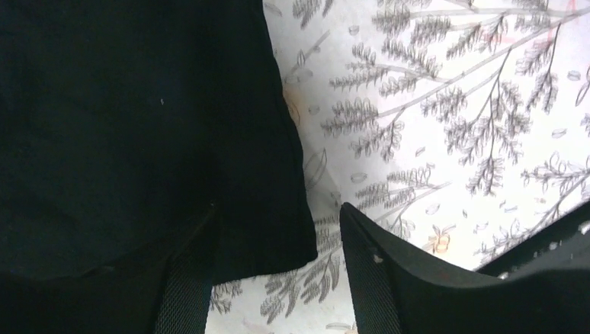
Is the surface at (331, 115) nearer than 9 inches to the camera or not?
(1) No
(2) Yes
(2) Yes
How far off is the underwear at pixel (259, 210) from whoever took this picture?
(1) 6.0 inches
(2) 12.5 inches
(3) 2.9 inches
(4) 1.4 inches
(1) 6.0 inches
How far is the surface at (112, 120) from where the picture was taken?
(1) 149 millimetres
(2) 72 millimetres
(1) 149 millimetres
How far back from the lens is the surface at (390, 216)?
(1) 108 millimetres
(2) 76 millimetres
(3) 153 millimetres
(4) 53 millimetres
(3) 153 millimetres
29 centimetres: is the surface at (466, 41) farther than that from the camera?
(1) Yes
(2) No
(2) No
